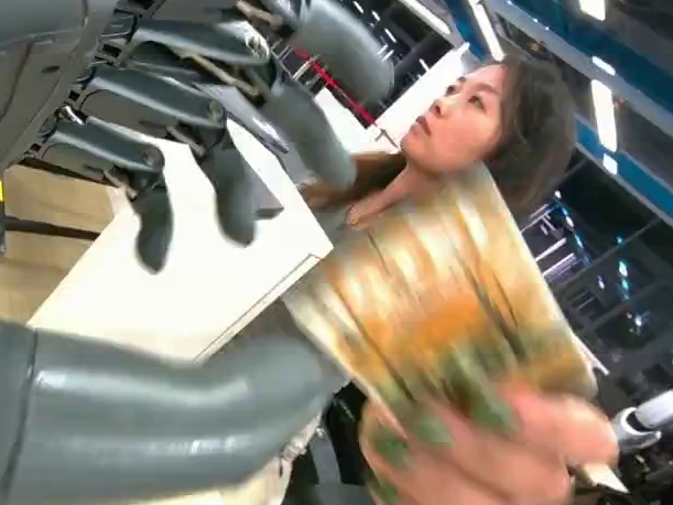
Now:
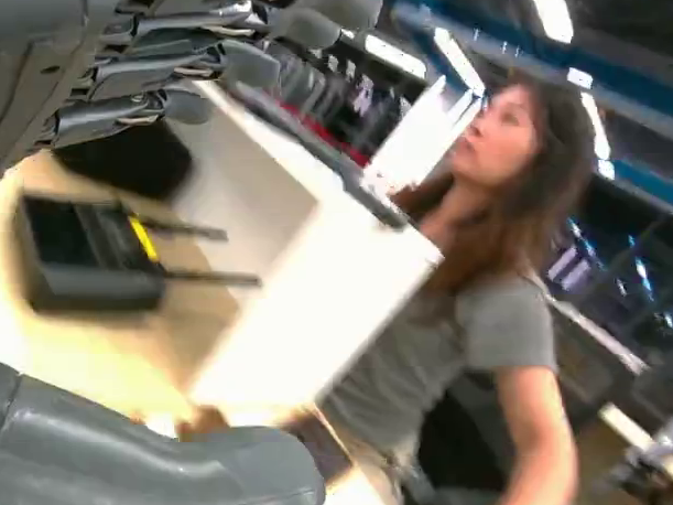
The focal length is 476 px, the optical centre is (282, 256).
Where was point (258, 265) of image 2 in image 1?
hidden
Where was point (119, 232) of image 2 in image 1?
out of view
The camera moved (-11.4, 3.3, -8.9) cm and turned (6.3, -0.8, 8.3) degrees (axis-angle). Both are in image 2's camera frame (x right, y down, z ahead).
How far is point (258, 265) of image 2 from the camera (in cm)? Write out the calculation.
Same point in image 1: hidden, so can't triangulate
Estimated depth: about 70.1 cm
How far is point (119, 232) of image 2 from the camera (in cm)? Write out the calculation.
Same point in image 1: out of view, so can't triangulate
Estimated depth: about 56.8 cm
